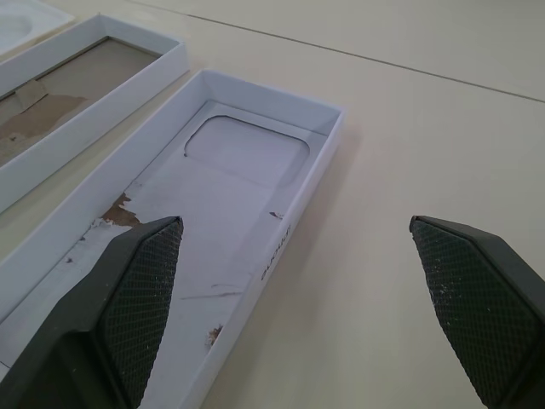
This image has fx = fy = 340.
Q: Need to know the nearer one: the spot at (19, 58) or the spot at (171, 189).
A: spot at (171, 189)
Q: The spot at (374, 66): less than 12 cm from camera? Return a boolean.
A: False
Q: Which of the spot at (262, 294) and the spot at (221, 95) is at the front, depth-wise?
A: spot at (262, 294)
